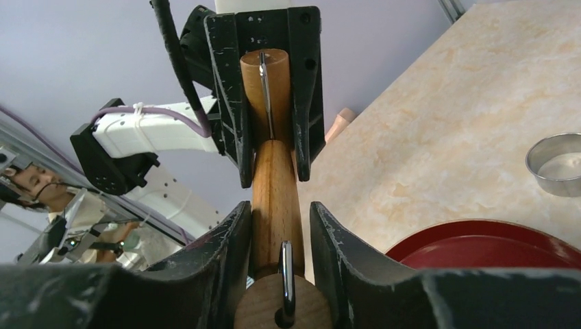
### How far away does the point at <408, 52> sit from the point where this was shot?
around 0.829 meters

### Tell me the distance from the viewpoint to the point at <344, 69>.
around 0.817 meters

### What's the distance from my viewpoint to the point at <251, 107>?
around 0.183 meters

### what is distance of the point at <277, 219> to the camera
around 0.126 meters

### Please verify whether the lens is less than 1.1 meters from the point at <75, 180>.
yes

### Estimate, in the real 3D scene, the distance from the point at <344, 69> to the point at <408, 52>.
around 0.192 meters

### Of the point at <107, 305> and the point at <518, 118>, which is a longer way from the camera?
the point at <518, 118>

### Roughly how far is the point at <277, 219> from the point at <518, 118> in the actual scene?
around 0.490 meters

